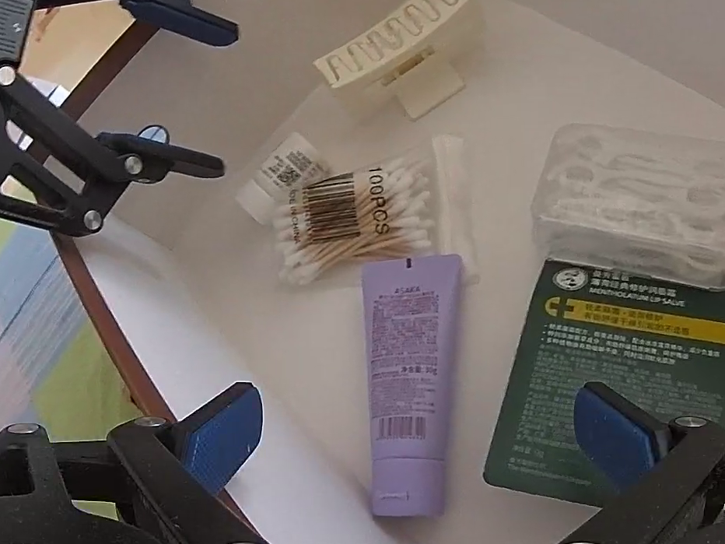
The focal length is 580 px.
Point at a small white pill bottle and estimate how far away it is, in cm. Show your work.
Location: (278, 176)
Opposite edges: (244, 211), (315, 149)
Apparent span = sqrt((315 - 244)^2 + (211 - 149)^2) = 94 px
Physical span ≈ 4.8 cm
Distance from the camera = focal length * physical span / apparent span = 580 * 4.8 / 94 = 29.6 cm
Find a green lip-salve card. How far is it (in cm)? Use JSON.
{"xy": [632, 351], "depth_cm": 19.9}
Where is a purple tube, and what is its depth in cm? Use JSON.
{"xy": [411, 359], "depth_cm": 23.0}
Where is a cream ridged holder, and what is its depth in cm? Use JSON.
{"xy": [407, 47], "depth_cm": 26.7}
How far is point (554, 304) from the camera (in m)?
0.220
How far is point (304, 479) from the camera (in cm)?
19.8
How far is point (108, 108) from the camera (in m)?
0.245
